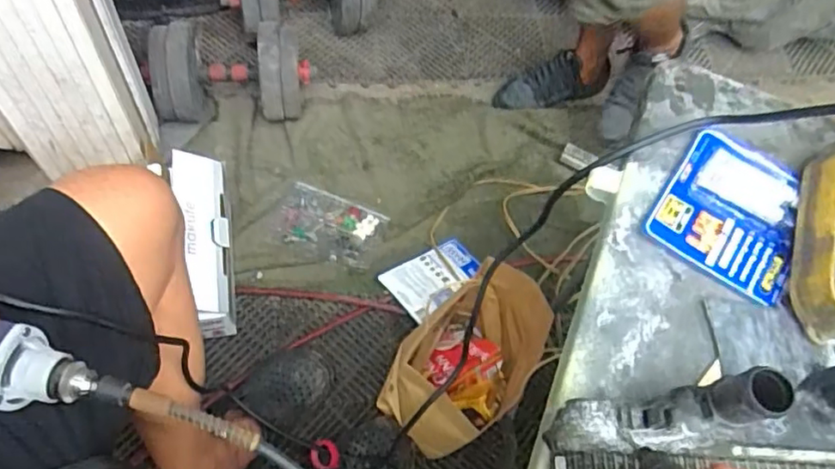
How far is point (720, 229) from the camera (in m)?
0.496
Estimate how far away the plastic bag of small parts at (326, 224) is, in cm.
116.8
